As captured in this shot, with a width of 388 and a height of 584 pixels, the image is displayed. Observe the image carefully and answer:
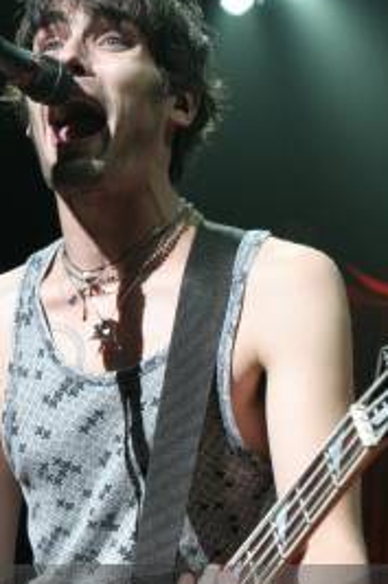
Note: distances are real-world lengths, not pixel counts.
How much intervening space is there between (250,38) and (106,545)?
348 centimetres

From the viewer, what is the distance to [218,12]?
5.06m

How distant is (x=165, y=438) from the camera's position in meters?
1.98

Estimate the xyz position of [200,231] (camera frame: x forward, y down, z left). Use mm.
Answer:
(2292, -106, -11)

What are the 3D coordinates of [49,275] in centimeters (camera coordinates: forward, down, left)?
(245, -3, 28)

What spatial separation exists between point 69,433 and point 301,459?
0.47 m

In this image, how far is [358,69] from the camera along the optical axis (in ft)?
17.2

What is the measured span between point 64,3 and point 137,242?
18.9 inches

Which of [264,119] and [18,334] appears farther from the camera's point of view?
[264,119]

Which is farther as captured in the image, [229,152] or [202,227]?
[229,152]

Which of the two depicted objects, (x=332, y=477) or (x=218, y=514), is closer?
(x=332, y=477)

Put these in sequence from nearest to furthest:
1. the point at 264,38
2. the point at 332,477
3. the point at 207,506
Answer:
the point at 332,477 → the point at 207,506 → the point at 264,38

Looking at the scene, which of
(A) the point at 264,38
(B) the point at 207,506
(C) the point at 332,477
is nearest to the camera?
(C) the point at 332,477

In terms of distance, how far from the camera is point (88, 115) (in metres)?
2.23

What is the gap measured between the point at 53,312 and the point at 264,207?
3.18m

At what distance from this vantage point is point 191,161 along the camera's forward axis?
273 cm

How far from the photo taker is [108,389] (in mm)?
2140

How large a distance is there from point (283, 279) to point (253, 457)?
29 cm

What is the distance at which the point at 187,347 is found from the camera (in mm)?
2059

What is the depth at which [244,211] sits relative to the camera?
5.43 meters

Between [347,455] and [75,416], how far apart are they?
0.64 meters

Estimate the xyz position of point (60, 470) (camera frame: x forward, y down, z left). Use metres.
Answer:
(2.12, 0.30, 0.22)

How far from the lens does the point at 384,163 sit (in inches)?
214
